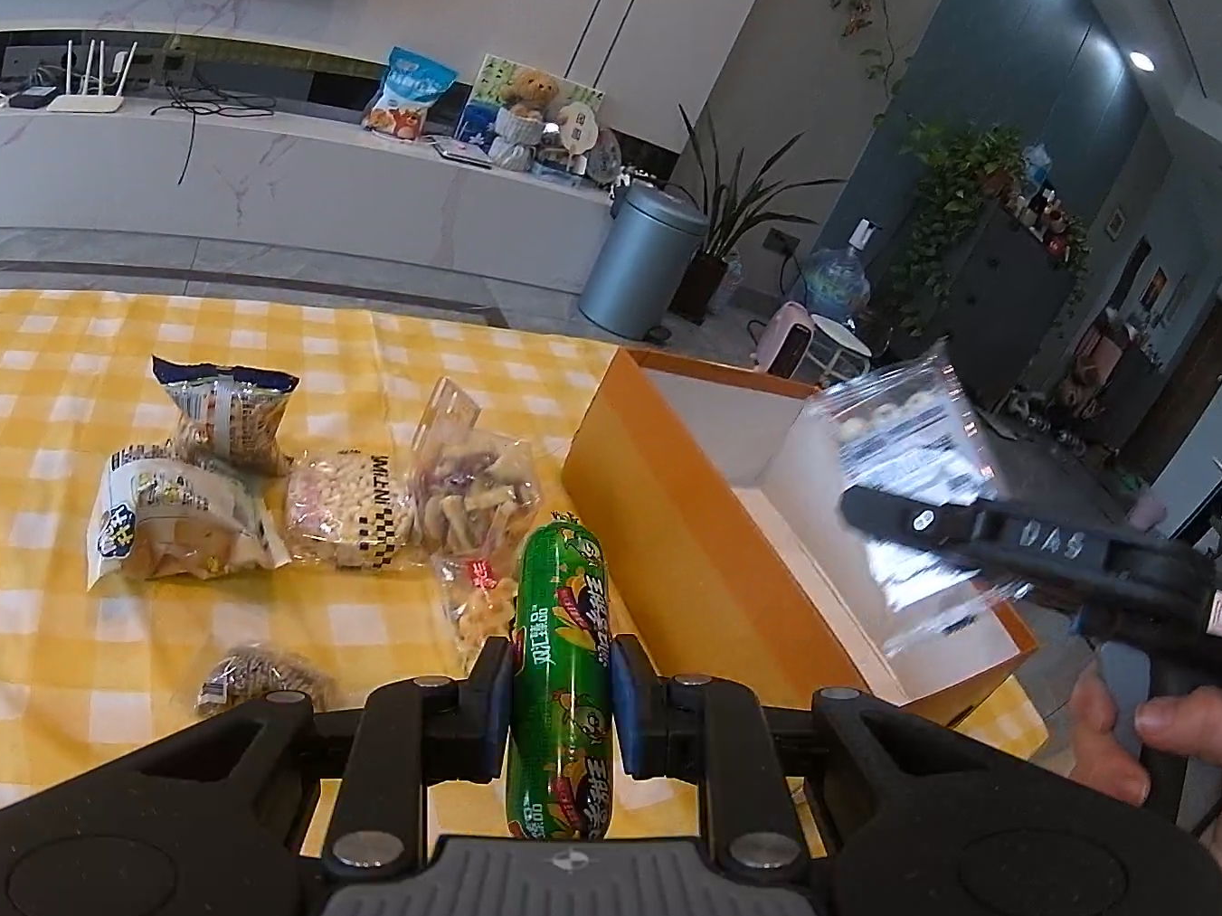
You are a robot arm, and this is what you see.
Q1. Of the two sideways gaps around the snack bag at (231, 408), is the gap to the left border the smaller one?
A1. yes

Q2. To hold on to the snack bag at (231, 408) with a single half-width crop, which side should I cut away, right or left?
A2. right

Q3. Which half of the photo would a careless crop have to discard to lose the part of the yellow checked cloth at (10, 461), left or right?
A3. left

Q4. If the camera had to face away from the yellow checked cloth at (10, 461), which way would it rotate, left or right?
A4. right

